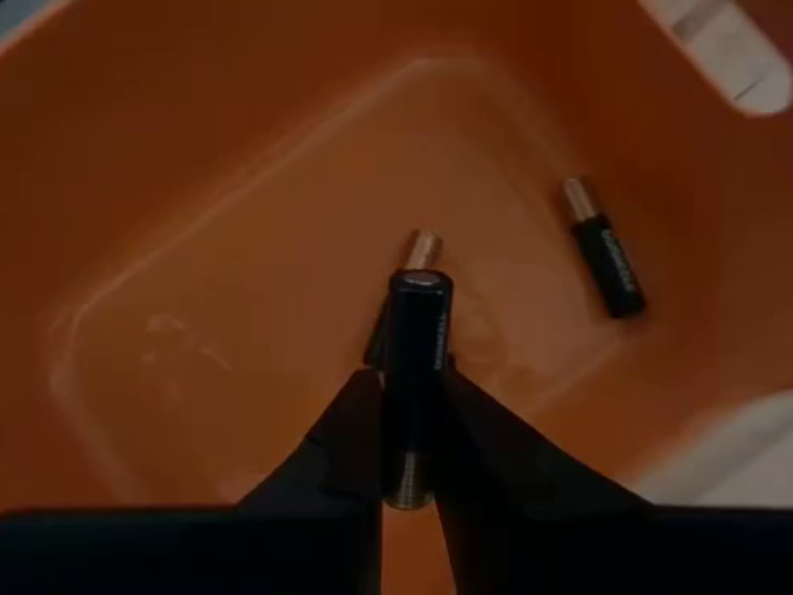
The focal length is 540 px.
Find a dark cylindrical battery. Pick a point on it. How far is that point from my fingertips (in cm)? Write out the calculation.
Where the fingertips would meet: pixel (403, 396), depth ~ 11.0 cm
Dark cylindrical battery: pixel (422, 288), depth ~ 8.5 cm
Ahead = object depth - fingertip depth = 8.5 - 11.0 = -2.5 cm
Right of the fingertips ~ 0.1 cm
Down from the fingertips ~ -2.1 cm
Total distance = sqrt(ahead**2 + right**2 + down**2) = sqrt((-2.5)**2 + 0.1**2 + (-2.1)**2) = 3.3 cm
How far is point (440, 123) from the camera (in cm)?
17.0
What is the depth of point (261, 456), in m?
0.165
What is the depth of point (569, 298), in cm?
16.2
